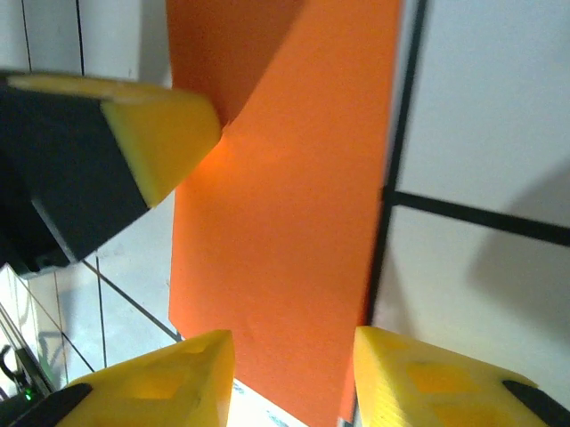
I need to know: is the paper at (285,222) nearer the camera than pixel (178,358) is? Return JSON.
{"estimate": false}

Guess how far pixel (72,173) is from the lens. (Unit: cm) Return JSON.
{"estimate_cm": 10}

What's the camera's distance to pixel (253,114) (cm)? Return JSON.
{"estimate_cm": 12}

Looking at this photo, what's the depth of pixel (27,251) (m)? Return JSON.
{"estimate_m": 0.12}

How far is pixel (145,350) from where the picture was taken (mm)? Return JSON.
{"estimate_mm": 215}

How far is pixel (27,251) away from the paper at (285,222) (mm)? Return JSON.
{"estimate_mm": 89}

